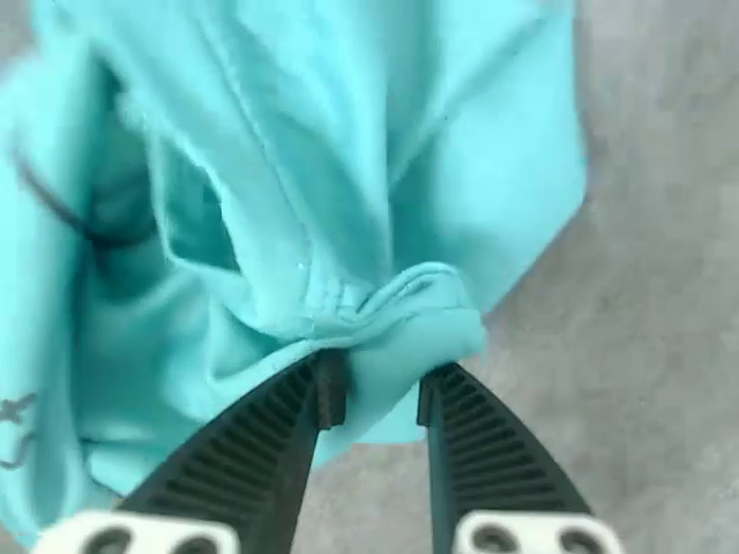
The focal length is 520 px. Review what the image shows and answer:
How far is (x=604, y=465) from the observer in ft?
0.636

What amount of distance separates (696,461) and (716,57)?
0.142 m

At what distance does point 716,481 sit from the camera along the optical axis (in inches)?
7.84

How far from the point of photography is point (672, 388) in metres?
0.187

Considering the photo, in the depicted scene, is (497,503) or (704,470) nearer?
(497,503)

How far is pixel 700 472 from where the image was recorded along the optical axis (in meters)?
0.197

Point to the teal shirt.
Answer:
(348,173)

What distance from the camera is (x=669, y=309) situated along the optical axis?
0.179 metres

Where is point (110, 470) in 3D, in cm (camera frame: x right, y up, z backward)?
(-7.9, -5.6, -15.1)

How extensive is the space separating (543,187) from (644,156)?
0.137ft

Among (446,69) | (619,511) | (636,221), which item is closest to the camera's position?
(446,69)

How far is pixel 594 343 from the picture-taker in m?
0.181

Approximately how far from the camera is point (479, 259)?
0.504 ft

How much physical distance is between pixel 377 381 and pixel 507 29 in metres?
0.097

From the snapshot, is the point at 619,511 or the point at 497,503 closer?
the point at 497,503

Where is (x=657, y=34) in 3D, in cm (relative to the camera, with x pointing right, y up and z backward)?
(8.1, 7.2, -15.4)

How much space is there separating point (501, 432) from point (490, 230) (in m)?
0.068

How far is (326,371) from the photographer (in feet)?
0.387
